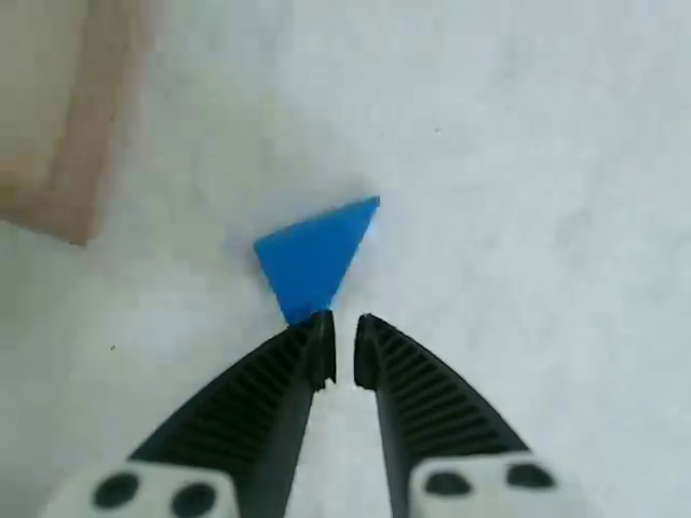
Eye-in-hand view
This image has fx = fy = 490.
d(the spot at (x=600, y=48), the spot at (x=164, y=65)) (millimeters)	104
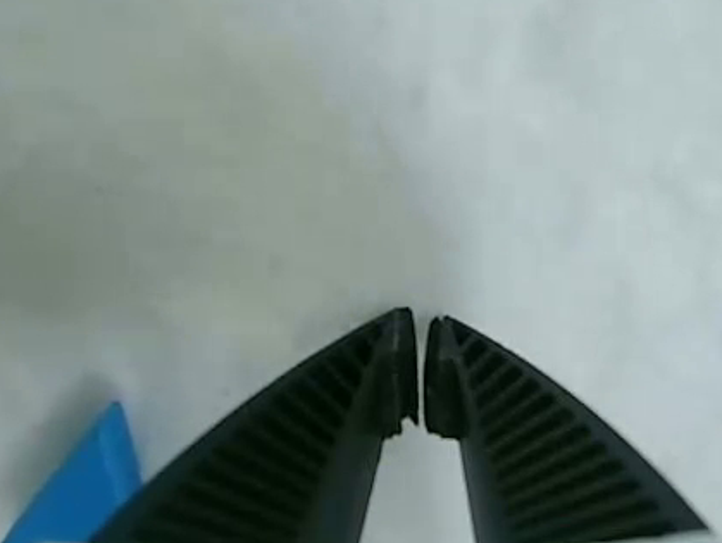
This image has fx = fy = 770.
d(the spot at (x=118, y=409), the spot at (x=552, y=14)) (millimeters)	94
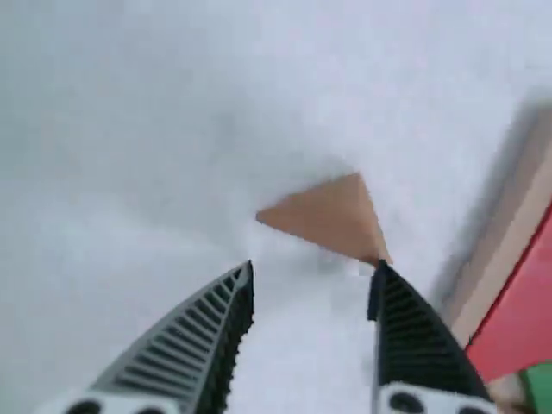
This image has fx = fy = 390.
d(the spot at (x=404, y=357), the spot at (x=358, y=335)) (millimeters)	64
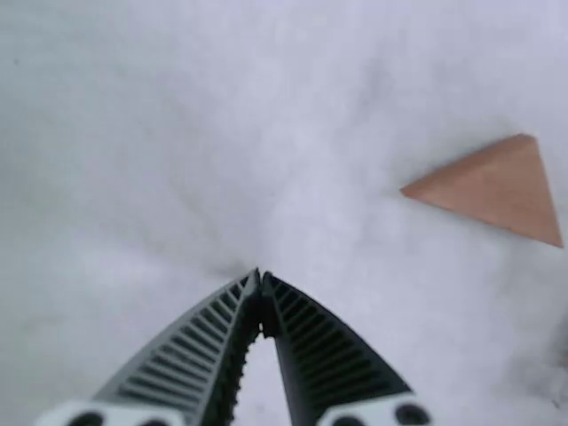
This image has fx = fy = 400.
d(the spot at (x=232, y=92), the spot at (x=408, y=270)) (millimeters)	75
